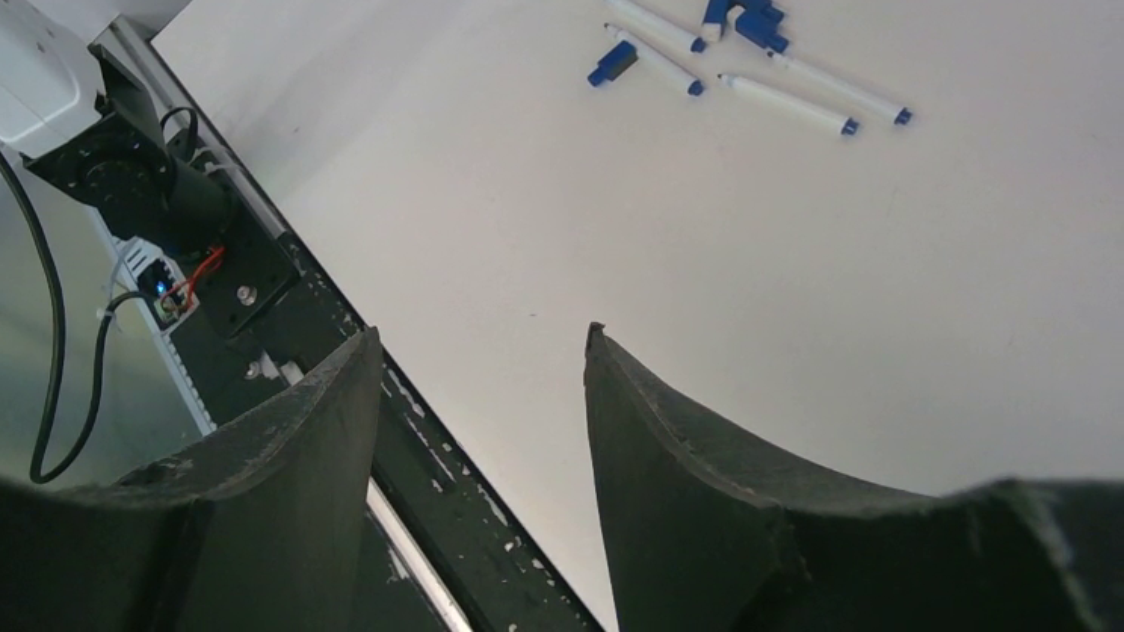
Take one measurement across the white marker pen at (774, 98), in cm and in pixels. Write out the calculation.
True span ≈ 8.3 cm
Edges: (719, 77), (856, 130)
Apparent span = √((856 − 719)² + (130 − 77)²) = 147 px
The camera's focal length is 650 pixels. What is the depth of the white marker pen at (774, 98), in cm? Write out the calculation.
Depth = focal length × true span ÷ apparent span = 650 × 8.3 ÷ 147 = 36.7 cm
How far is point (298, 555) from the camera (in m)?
0.082
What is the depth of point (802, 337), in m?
0.332
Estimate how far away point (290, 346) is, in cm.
43.7
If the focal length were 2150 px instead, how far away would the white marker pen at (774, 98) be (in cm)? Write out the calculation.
Depth = focal length × true span ÷ apparent span = 2150 × 8.3 ÷ 147 = 121.4 cm
